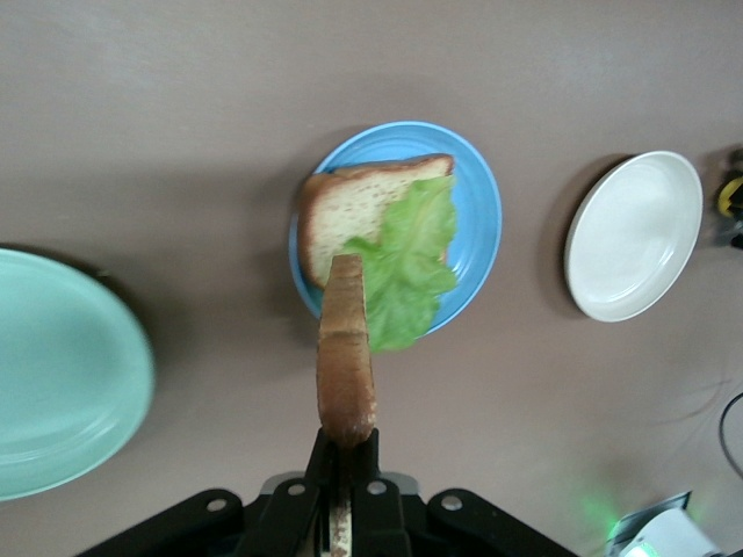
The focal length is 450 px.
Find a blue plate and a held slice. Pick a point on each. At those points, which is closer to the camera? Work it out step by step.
Blue plate: at (480, 197), depth ≈ 42.0 cm
Held slice: at (346, 359), depth ≈ 14.7 cm
Comparison: 14.7 < 42.0
Answer: held slice
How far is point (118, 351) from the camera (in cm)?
34.8
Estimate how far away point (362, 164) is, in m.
0.36
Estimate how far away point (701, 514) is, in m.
0.89
